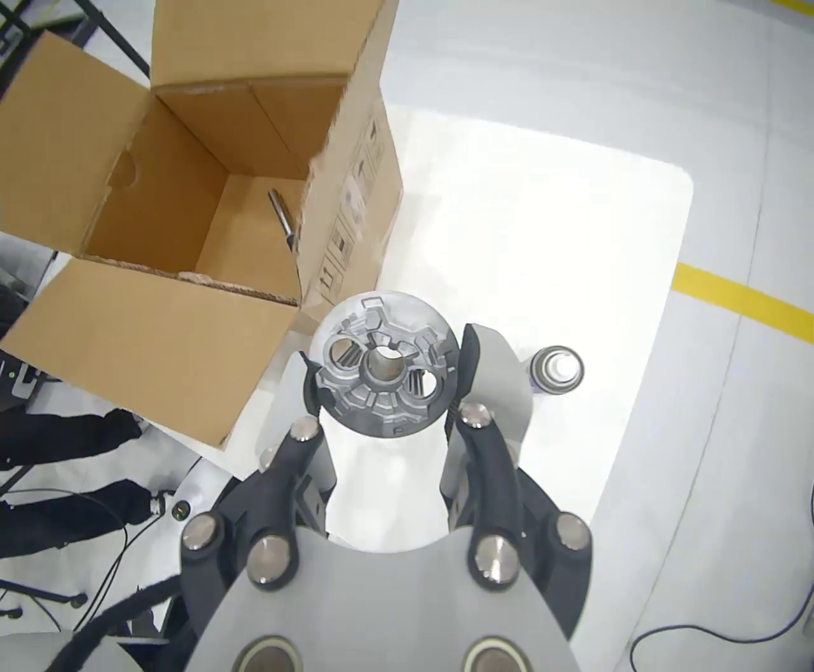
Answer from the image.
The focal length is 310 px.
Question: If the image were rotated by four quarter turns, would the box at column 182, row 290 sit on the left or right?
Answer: left

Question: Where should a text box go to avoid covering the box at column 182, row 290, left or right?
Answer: right

